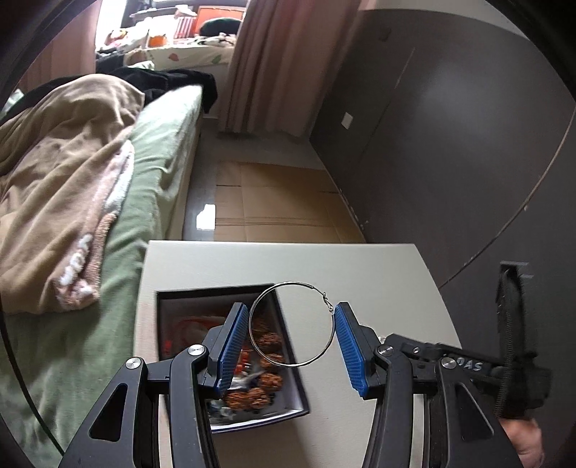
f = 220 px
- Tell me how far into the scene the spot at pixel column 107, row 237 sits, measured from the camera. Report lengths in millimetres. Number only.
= 223
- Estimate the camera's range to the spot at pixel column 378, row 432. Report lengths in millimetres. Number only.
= 42
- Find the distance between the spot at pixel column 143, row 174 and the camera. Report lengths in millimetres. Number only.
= 326
